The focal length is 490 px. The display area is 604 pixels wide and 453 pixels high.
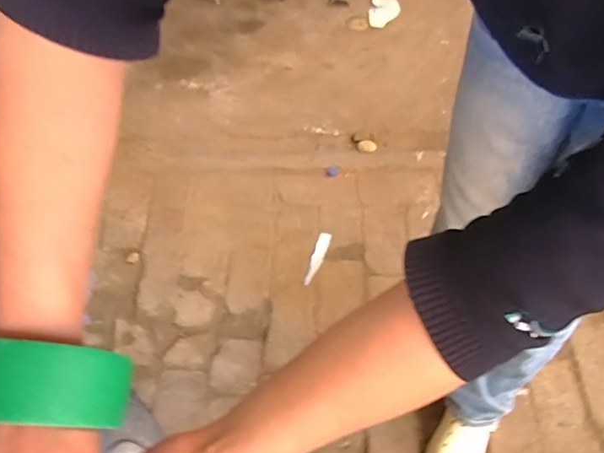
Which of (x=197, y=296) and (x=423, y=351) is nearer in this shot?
(x=423, y=351)

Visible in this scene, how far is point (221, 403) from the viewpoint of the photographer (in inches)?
43.08

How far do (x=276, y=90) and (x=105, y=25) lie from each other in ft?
4.534

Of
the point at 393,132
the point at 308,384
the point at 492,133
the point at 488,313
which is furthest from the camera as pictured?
the point at 393,132

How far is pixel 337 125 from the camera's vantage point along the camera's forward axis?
5.066 ft

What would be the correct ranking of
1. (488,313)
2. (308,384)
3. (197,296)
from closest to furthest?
(488,313), (308,384), (197,296)

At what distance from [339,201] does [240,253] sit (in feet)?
1.062

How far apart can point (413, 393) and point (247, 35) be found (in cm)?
159.8

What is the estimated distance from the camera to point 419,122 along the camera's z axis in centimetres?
154.0

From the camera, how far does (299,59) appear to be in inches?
67.69

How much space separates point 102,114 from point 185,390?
0.920 m

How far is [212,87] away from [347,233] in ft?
2.254

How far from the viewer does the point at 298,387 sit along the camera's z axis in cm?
33.9

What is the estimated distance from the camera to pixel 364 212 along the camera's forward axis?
1.387m

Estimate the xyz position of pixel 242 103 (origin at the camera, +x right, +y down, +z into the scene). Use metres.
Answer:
(-0.188, -0.392, 1.599)

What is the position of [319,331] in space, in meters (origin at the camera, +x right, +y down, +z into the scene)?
(0.043, 0.259, 1.180)

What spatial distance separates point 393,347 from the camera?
0.312 metres

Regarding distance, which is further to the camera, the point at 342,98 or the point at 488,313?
the point at 342,98

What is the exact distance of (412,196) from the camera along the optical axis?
1407mm

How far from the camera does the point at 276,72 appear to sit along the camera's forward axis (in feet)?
5.561

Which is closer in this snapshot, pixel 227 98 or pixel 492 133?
pixel 492 133

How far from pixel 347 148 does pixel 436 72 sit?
0.460m

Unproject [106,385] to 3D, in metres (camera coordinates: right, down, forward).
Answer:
(-0.122, 0.100, 0.304)
